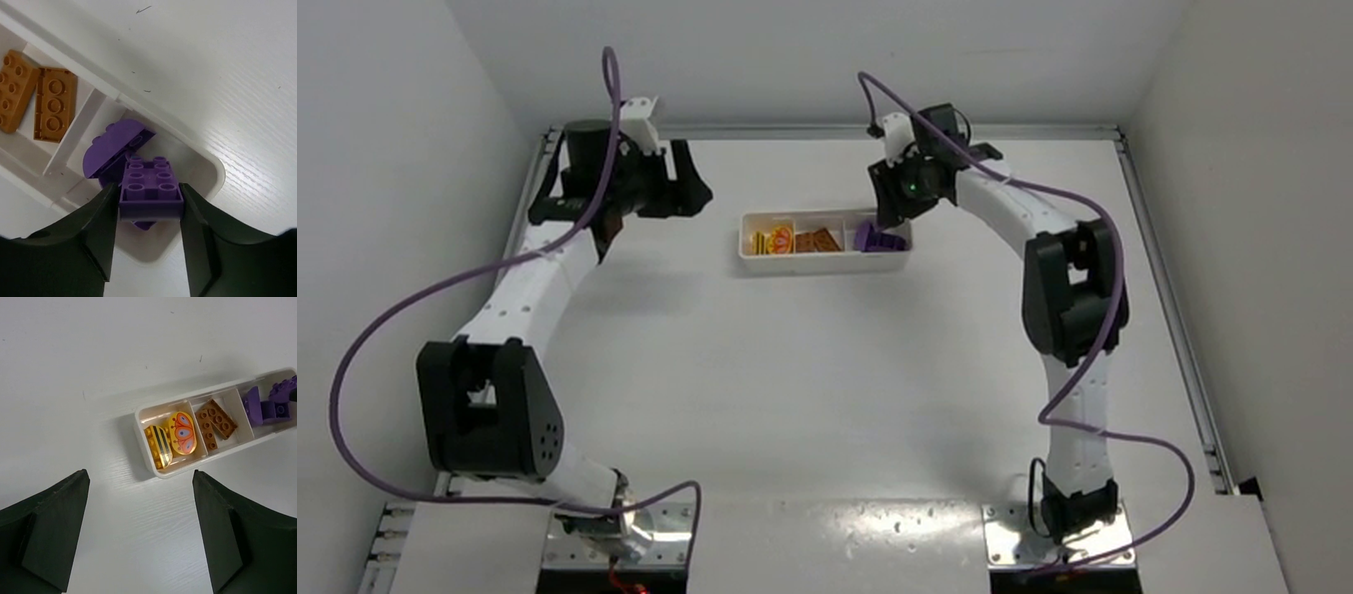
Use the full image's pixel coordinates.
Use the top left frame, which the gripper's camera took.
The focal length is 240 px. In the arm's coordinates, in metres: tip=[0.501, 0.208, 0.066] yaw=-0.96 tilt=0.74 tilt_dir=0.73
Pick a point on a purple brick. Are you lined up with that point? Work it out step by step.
Purple brick: at (149, 179)
Spot straight below the gripper: (147, 187)
Gap right in the image ≈ 0.001 m
Gap up in the image ≈ 0.005 m
Image right, in the arm's axes = (cos(yaw), sin(yaw)) = (cos(-0.96), sin(-0.96)) = (0.574, -0.819)
Image up, in the arm's axes = (-sin(yaw), cos(yaw)) = (0.819, 0.574)
Move = gap right × image right + gap up × image up = 0.001 × (0.574, -0.819) + 0.005 × (0.819, 0.574) = (0.005, 0.002) m
New position = tip + move = (0.501, 0.208) + (0.005, 0.002) = (0.506, 0.210) m
Distance to move = √(0.005² + 0.002²) = 0.005 m
Lined up (within 0.02 m)? 0.005 < 0.02, so yes
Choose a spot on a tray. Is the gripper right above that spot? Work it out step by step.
Tray: at (104, 83)
Spot straight below the gripper: (147, 187)
Gap right in the image ≈ -0.030 m
Gap up in the image ≈ 0.064 m
Image right, in the arm's axes = (cos(yaw), sin(yaw)) = (cos(-0.96), sin(-0.96)) = (0.574, -0.819)
Image up, in the arm's axes = (-sin(yaw), cos(yaw)) = (0.819, 0.574)
Move = gap right × image right + gap up × image up = -0.030 × (0.574, -0.819) + 0.064 × (0.819, 0.574) = (0.035, 0.061) m
New position = tip + move = (0.501, 0.208) + (0.035, 0.061) = (0.536, 0.269) m
Distance to move = √(0.035² + 0.061²) = 0.070 m
Lined up (within 0.02 m)? 0.070 ≥ 0.02, so no
